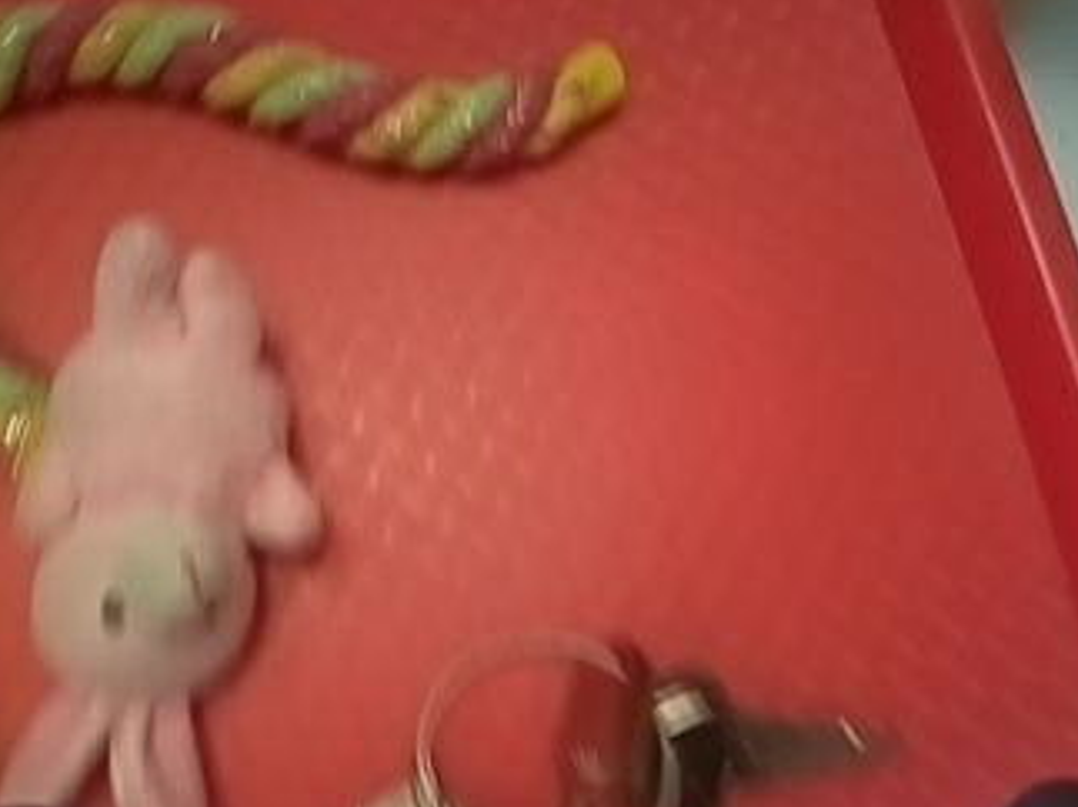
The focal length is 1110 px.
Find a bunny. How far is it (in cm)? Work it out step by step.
Position in the image: (148, 528)
Edges: (19, 494), (254, 580)
Size in the image = sqrt((254 - 19)^2 + (580 - 494)^2) = 250 px
Real size: about 5.5 cm
Distance from the camera = focal length * real size / size in the image = 1110 * 5.5 / 250 = 24.4 cm
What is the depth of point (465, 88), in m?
0.263
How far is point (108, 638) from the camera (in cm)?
22.9
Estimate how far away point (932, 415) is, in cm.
27.3
